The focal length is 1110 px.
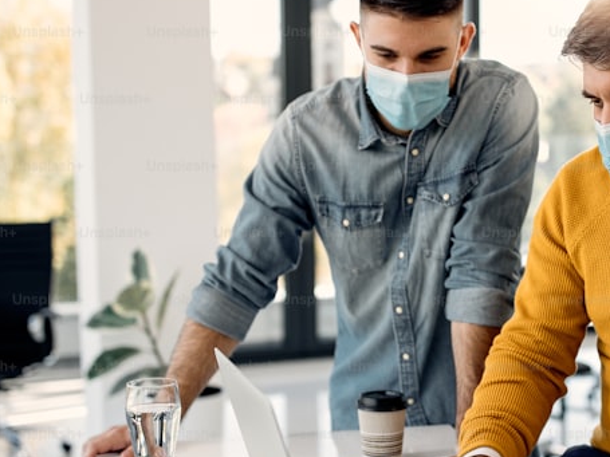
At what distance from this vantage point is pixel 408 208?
2247 mm

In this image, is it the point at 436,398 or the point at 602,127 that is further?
the point at 436,398

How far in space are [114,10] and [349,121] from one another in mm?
2485

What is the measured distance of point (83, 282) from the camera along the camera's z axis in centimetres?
477

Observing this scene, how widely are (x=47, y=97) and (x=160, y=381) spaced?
210 inches

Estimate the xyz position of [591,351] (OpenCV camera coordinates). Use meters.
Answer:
(1.80, 0.78, 6.83)

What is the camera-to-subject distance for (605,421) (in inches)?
72.4

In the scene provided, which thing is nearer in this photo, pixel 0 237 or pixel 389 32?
pixel 389 32

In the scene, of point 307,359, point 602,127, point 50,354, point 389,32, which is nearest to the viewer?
point 602,127

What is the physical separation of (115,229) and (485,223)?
2683 mm

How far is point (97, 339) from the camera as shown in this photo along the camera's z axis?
4698mm

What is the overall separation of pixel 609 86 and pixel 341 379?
924mm

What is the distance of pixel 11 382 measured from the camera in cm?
653

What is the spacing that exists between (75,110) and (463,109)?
281 centimetres

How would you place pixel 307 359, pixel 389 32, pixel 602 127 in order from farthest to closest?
1. pixel 307 359
2. pixel 389 32
3. pixel 602 127

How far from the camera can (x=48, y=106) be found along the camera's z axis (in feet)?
22.8

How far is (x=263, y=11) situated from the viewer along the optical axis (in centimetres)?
712

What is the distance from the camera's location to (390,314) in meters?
2.25

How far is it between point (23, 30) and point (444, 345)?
516cm

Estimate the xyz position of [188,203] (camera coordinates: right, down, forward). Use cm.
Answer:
(-47, -10, 470)

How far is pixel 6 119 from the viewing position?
684 cm

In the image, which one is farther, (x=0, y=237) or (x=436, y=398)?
(x=0, y=237)

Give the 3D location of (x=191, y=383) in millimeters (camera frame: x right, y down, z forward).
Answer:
(-217, 300, 2187)
